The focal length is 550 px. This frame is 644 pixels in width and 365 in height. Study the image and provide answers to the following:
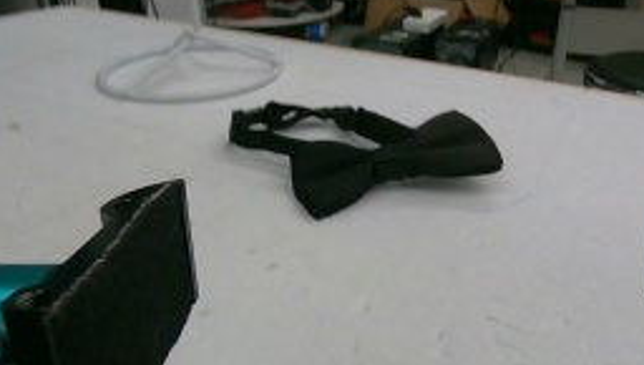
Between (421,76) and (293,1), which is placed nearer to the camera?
(421,76)

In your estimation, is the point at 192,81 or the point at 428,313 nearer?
the point at 428,313

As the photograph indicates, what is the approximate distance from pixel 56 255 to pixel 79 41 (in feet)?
1.181

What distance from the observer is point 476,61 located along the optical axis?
5.676 feet

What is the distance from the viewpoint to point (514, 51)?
2637mm

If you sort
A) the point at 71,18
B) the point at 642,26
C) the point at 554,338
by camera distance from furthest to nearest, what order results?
the point at 642,26 → the point at 71,18 → the point at 554,338

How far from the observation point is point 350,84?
0.404 m

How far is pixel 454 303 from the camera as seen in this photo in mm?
194

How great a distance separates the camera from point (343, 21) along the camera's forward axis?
3.301 meters

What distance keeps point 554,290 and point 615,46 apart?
1.781 m

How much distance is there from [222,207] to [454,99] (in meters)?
0.191

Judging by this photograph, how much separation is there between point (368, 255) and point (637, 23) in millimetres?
1793

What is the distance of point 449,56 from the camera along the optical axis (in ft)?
5.727

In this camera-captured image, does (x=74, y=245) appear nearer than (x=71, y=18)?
Yes

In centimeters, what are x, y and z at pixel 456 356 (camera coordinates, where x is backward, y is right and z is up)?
(-17.2, 4.3, -5.6)

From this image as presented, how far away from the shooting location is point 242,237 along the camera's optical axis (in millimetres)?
235

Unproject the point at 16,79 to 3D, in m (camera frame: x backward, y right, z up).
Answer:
(-0.431, -0.230, 0.078)

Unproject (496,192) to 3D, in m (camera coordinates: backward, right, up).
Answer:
(-0.262, 0.086, -0.005)

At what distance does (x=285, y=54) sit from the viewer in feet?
1.567

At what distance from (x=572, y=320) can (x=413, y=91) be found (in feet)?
0.767

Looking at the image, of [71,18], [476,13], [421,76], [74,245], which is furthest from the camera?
[476,13]

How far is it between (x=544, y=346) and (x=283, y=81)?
28.8cm

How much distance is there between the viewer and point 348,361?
173mm
